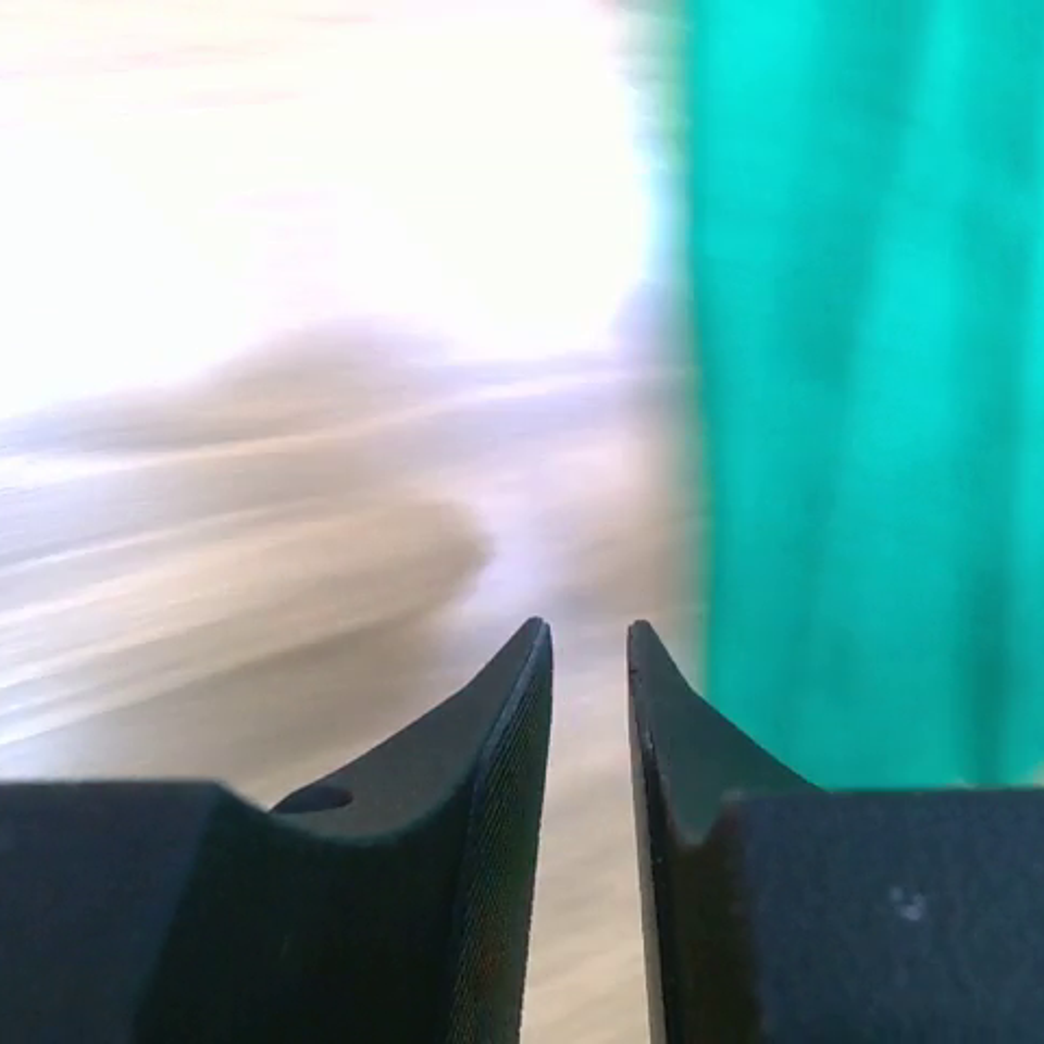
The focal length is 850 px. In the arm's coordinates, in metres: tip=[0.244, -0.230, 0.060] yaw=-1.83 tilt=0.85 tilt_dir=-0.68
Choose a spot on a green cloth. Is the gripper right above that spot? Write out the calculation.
Green cloth: pixel (979, 216)
Spot straight below the gripper: (506, 593)
Error right in the picture ≈ 0.131 m
Error up in the picture ≈ 0.094 m
Picture right, in the arm's axes = (cos(yaw), sin(yaw)) = (cos(-1.83), sin(-1.83)) = (-0.256, -0.967)
Picture up, in the arm's axes = (-sin(yaw), cos(yaw)) = (0.967, -0.256)
Move = error right · picture right + error up · picture up = 0.131 · (-0.256, -0.967) + 0.094 · (0.967, -0.256) = (0.057, -0.151) m
Goal = tip + move = (0.244, -0.230) + (0.057, -0.151) = (0.301, -0.381) m
Distance to move = √(0.057² + (-0.151)²) = 0.161 m
Lined up (within 0.02 m)? 0.161 ≥ 0.02, so no
